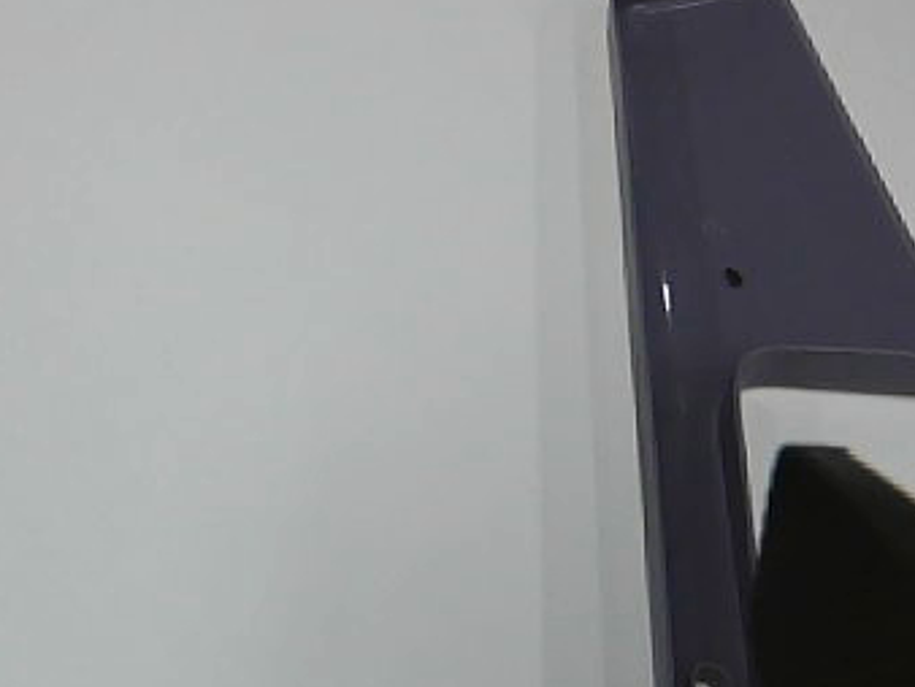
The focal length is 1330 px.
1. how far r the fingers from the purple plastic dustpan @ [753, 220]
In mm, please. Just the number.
390
